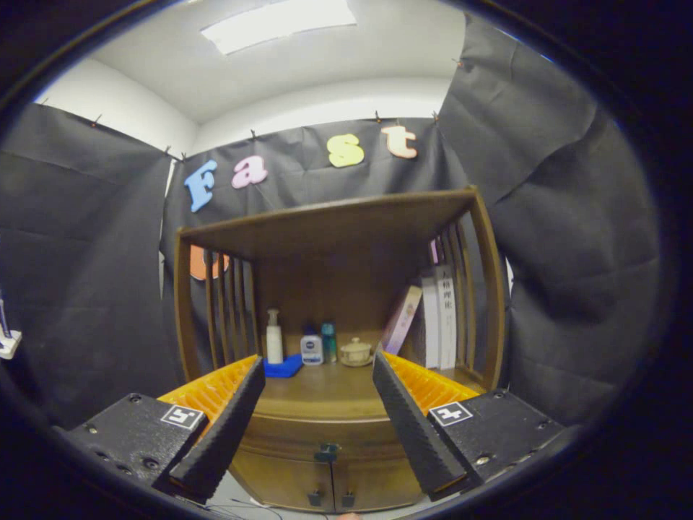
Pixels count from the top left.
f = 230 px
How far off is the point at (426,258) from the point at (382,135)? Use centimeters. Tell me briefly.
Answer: Looks like 98 cm.
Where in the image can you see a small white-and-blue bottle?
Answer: (311,347)
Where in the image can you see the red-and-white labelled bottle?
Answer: I don't see the red-and-white labelled bottle anywhere in the frame.
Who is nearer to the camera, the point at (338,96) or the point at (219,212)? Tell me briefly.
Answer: The point at (219,212), I think.
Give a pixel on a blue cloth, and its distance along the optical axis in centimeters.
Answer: (284,368), 50 cm
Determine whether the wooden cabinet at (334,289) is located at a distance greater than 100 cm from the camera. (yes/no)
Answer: No
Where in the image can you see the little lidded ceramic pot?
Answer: (355,352)
